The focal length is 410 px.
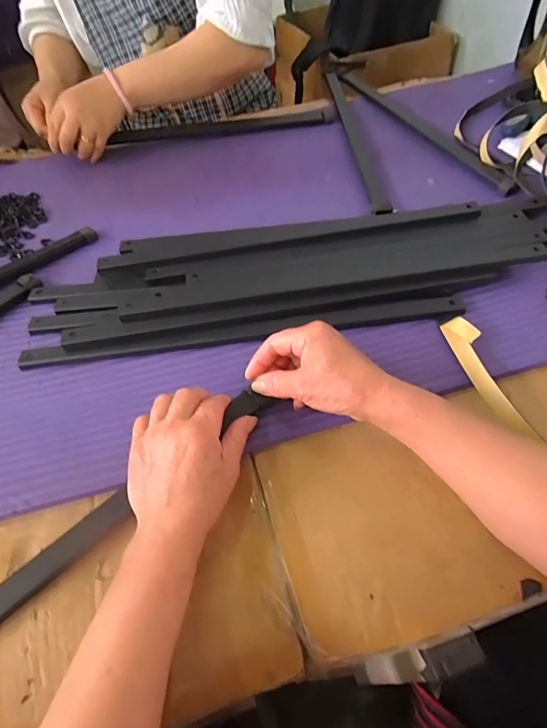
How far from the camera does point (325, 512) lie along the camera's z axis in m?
0.309

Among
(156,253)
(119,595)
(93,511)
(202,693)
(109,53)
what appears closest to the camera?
(119,595)

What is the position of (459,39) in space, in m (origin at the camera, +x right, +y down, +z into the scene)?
(0.465, -0.811, 1.033)

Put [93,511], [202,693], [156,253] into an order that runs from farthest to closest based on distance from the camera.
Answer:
[156,253]
[93,511]
[202,693]

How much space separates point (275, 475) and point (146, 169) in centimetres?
54.0

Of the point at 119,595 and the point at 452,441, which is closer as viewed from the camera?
the point at 119,595

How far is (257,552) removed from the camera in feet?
0.978

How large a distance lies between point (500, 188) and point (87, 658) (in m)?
0.647

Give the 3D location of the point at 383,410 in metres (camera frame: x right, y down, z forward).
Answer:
(0.078, 0.033, 0.294)

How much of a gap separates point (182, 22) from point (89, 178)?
32.0cm

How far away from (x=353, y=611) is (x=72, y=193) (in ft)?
2.107

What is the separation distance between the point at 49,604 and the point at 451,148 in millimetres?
729

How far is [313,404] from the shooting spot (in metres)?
0.316

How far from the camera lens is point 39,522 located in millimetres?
321

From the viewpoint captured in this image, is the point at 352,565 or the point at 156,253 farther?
the point at 156,253

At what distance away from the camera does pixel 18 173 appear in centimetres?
64.1

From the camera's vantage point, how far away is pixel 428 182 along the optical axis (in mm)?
584

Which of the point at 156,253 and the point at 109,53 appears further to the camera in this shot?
the point at 109,53

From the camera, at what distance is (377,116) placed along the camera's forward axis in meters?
0.696

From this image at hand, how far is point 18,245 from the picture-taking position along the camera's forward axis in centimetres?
54.9

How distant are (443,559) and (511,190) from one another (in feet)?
1.572

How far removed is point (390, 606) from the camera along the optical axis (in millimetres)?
284

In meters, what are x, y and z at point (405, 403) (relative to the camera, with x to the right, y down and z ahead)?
(0.092, 0.027, 0.289)
